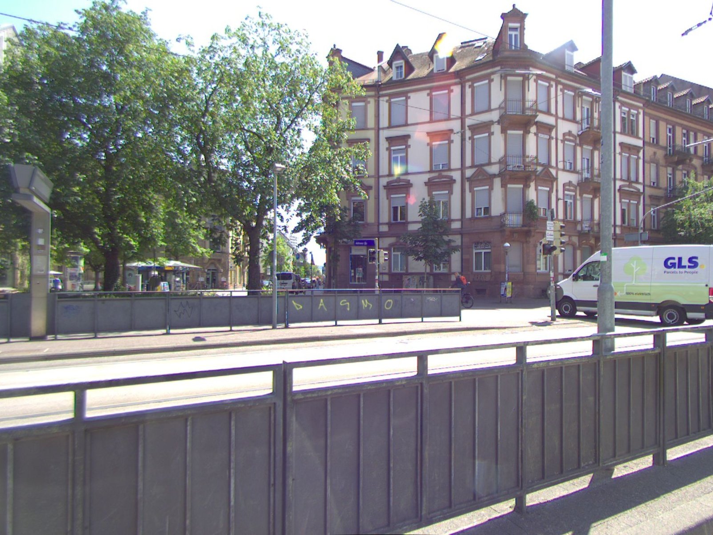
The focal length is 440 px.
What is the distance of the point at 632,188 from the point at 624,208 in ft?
5.61

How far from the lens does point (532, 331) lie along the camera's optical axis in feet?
37.2

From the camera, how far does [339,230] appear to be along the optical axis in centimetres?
3165

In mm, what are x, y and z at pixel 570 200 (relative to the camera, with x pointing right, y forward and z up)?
(16071, 31900, 4811)

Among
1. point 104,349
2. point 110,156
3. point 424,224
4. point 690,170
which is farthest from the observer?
point 690,170

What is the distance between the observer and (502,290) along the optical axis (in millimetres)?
26035

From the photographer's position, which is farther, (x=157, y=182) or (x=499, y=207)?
(x=499, y=207)

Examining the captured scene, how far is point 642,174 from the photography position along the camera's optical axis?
35.8 metres

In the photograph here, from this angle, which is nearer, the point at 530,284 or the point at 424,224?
the point at 424,224

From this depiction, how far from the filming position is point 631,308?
14241 mm

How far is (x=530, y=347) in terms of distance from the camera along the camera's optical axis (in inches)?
344

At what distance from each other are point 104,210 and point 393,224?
19.3 meters

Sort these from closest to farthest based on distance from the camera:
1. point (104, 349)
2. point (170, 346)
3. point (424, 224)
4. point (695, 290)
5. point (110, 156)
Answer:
point (104, 349) < point (170, 346) < point (695, 290) < point (110, 156) < point (424, 224)

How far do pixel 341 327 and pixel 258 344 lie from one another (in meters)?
2.35

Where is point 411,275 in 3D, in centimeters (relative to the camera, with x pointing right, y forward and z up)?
(413, 3261, -57)

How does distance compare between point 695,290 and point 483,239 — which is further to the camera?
point 483,239

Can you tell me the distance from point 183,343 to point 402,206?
3133 centimetres

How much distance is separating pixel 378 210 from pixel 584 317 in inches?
844

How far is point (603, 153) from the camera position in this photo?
306 cm

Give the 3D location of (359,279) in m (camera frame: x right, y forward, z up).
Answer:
(0.29, 34.67, -0.90)

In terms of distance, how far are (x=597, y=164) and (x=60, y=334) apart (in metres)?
11.0

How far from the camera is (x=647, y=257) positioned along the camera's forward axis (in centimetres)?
1394

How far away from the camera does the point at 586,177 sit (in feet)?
102
